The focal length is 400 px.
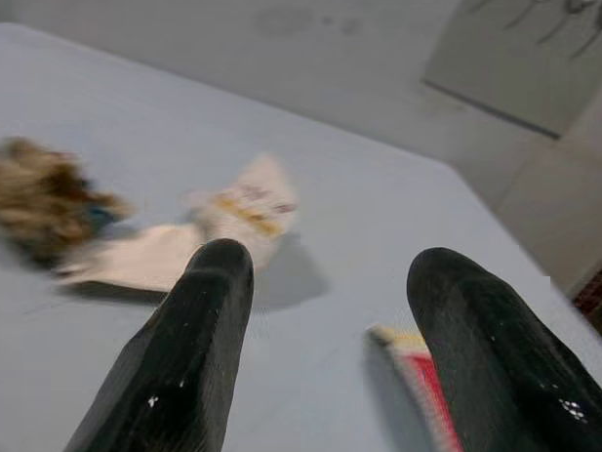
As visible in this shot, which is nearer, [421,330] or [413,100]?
[421,330]

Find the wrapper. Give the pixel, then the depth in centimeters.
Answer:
(245,202), 26.4 centimeters

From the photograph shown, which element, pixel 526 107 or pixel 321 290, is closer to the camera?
pixel 321 290

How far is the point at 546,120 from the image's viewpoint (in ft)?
2.564

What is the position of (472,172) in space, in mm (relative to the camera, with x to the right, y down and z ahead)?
(356, -111, 818)

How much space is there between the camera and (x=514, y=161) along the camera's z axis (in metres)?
0.806

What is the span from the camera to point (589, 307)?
0.914 meters

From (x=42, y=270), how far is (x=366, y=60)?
0.714m

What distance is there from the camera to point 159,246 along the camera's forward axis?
0.827 feet

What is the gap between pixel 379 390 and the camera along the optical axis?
22.9 centimetres

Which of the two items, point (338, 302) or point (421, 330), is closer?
point (421, 330)

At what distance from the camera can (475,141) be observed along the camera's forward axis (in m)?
0.800

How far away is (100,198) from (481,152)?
2.481ft

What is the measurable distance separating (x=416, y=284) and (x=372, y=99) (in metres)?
0.758

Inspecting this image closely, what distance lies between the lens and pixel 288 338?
24.1 cm

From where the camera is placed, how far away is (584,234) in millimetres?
859

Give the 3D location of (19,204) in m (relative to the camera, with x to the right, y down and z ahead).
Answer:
(-0.146, -0.011, 0.206)

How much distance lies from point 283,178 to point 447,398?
0.207 meters
